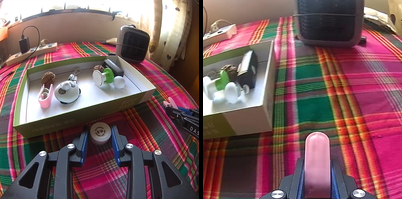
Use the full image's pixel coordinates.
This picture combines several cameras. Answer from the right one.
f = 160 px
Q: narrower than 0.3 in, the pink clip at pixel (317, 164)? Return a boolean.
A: false
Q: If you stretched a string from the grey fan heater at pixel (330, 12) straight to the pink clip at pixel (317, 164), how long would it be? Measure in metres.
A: approximately 0.226 m
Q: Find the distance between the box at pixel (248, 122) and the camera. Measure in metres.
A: approximately 0.136 m
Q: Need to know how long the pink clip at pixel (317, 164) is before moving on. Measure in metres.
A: approximately 0.048 m
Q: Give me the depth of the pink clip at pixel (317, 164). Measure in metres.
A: approximately 0.108 m
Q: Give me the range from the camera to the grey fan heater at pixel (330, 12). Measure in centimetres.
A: approximately 20.9 cm
